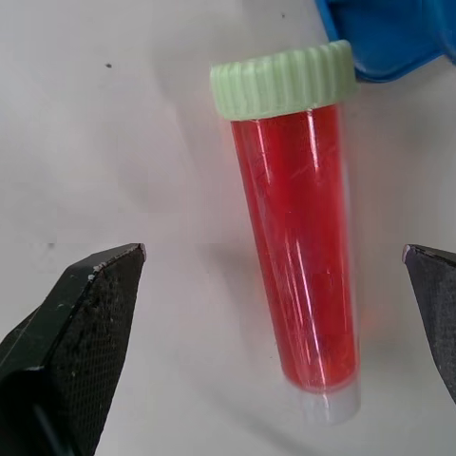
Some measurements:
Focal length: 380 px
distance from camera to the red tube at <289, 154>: 9.3 centimetres.
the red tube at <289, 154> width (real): 2.6 centimetres.
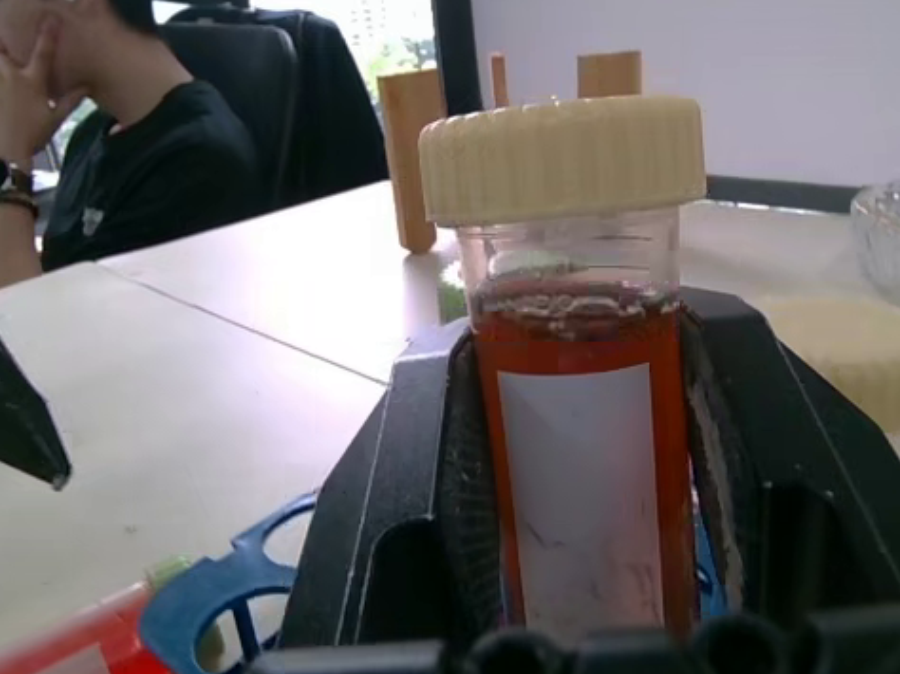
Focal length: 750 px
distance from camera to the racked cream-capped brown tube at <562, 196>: 7.7 centimetres.
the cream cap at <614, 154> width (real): 1.1 centimetres.
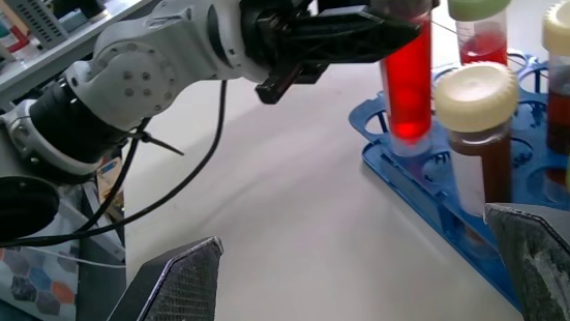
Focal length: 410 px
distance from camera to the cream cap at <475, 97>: 16.7 centimetres.
